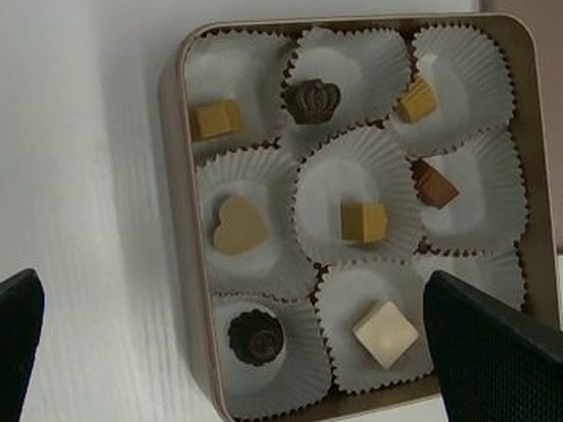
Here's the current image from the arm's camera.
Is this statement false or true: the tan heart is not to the left of the tan cube seen at (363, 220)?
False
If a robot mixed up left and right and fetched what it thought was the right one of the tan heart and the tan cube seen at (363, 220) in this image, which would it bring, the tan cube seen at (363, 220) or the tan heart?
The tan heart
